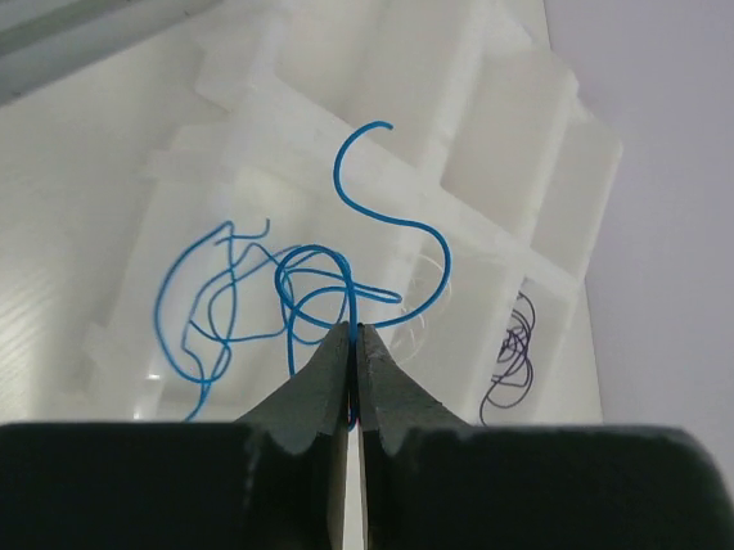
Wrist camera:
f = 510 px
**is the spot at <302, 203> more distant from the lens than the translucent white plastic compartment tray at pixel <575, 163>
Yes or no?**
No.

